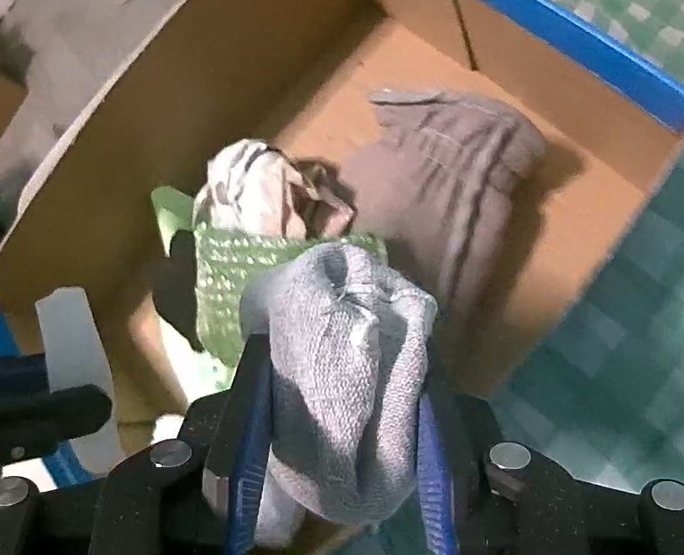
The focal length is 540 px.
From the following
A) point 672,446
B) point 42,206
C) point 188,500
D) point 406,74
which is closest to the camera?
point 188,500

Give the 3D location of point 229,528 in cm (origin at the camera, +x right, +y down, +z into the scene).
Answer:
(-1.6, 3.6, 7.0)

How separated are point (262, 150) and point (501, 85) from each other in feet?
0.46

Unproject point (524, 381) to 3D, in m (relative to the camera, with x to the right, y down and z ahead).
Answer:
(0.092, 0.055, 0.263)

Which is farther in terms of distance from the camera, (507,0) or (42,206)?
(42,206)

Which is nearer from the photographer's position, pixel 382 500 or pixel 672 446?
pixel 382 500

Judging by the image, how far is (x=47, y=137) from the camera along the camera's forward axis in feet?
4.91

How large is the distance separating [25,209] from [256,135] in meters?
0.15

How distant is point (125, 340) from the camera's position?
1.158 ft

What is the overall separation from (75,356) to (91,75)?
1.61m

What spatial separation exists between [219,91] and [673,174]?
262 millimetres

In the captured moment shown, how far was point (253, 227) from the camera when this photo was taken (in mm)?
263

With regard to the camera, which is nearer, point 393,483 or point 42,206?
point 393,483

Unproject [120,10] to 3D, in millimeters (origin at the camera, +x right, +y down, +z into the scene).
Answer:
(-710, -832, 1472)

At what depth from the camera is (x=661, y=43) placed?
56.6cm

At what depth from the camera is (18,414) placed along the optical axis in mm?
137

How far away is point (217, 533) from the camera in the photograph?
0.223ft

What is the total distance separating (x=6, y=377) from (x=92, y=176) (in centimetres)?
16.1

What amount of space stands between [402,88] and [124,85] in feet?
0.53

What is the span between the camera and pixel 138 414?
319 mm

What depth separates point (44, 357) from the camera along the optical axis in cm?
16.1

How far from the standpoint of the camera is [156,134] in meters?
0.29

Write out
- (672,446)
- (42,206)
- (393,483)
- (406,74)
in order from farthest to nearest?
(406,74)
(42,206)
(672,446)
(393,483)
